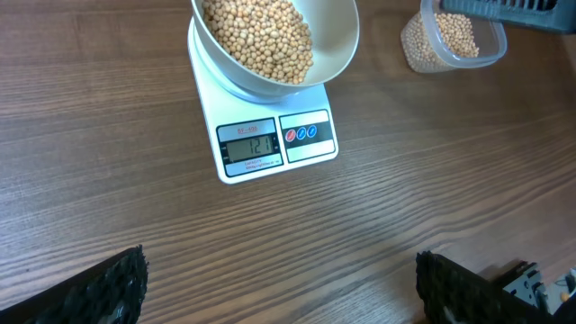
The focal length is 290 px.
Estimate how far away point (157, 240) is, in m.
0.282
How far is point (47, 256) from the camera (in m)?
0.246
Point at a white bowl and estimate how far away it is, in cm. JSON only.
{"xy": [330, 14], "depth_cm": 32.1}
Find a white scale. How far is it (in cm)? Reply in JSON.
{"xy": [273, 135], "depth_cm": 32.8}
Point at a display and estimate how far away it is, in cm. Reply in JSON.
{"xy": [253, 148], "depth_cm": 31.7}
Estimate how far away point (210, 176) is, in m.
0.312
